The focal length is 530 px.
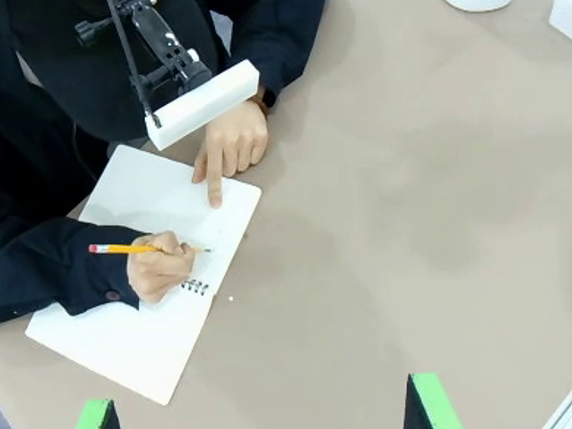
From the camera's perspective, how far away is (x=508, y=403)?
0.53 m

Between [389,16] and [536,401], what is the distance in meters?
0.54

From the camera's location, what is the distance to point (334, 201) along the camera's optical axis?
0.63 metres

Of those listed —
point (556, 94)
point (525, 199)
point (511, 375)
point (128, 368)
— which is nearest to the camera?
point (511, 375)

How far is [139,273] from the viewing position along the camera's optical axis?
542mm

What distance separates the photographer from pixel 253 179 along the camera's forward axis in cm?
64.6

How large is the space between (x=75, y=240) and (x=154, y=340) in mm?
147

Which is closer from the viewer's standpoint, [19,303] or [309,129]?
[19,303]

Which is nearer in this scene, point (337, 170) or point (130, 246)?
point (130, 246)

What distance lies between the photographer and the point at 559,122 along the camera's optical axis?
0.64m

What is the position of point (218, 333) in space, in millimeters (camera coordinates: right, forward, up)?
(-74, 581, -133)

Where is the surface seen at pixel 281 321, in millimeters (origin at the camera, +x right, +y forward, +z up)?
(-4, 580, -118)

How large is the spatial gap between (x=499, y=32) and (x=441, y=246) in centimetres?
34.3

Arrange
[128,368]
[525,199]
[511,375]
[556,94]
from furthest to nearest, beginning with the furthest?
[556,94]
[525,199]
[128,368]
[511,375]

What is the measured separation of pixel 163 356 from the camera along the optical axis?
1.884 ft

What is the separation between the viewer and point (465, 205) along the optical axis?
61.2 centimetres

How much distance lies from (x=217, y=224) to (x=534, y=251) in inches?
15.08

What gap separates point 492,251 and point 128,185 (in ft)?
1.50

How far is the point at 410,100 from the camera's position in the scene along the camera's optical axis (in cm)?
66.9

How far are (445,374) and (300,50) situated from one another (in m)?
0.43

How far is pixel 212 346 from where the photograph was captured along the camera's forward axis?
57.6cm

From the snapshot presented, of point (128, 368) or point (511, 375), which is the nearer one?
point (511, 375)

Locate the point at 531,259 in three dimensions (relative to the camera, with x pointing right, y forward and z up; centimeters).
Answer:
(29.3, 58.2, -5.0)
